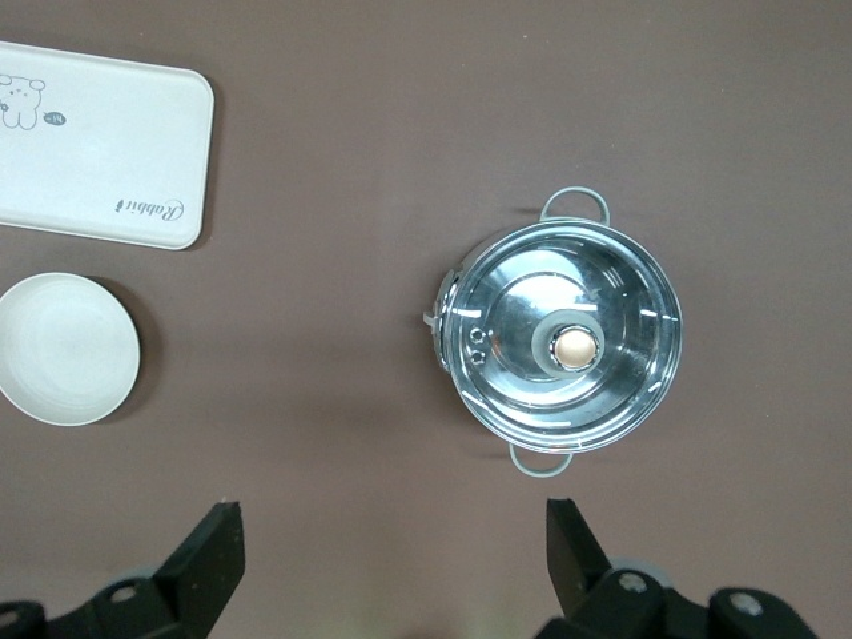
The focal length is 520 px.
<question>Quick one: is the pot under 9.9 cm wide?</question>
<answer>no</answer>
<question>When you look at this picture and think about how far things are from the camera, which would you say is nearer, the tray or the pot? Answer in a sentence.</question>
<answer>Pretty sure it's the pot.</answer>
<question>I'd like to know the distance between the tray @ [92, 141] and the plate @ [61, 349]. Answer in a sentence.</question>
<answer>I'd say 27.1 cm.</answer>
